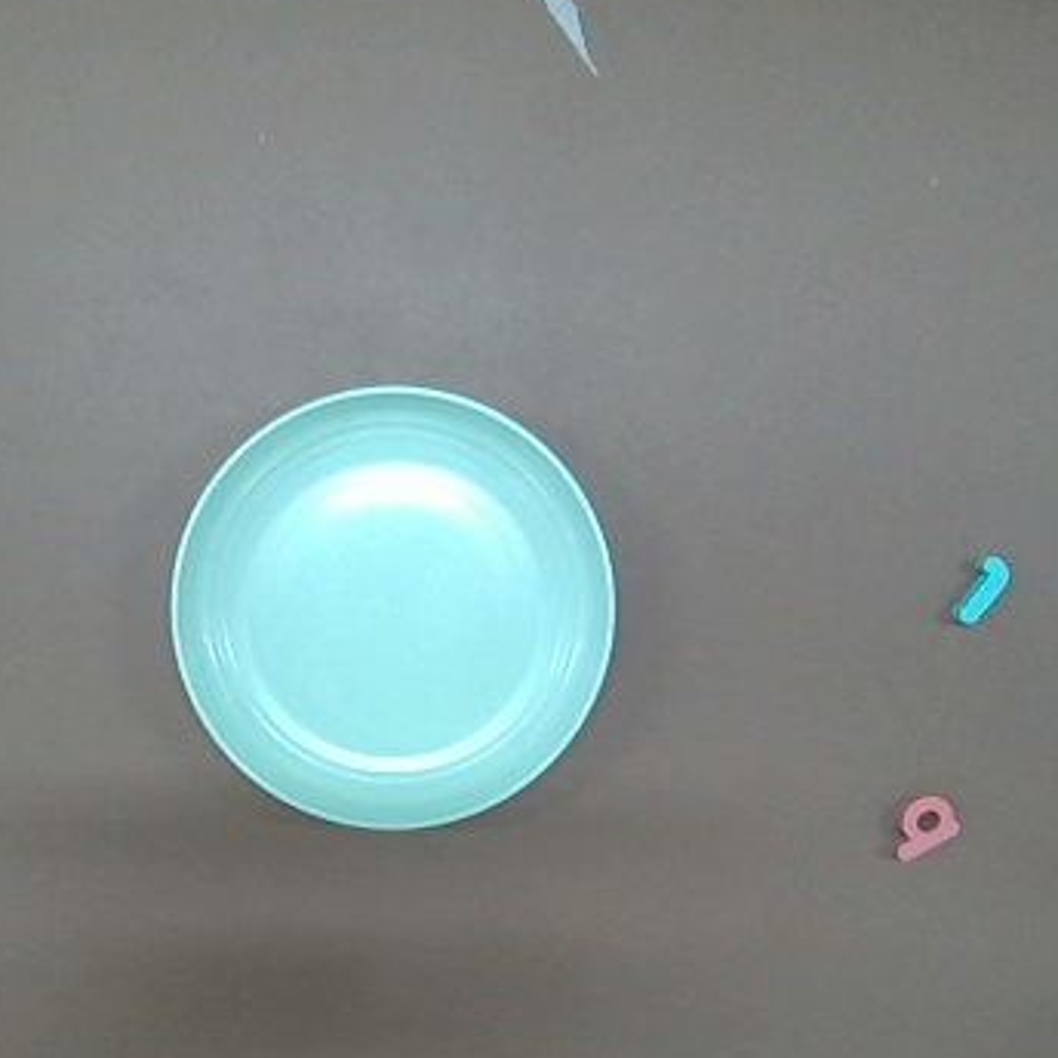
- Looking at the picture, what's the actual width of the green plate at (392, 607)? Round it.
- I'd say 20 cm.
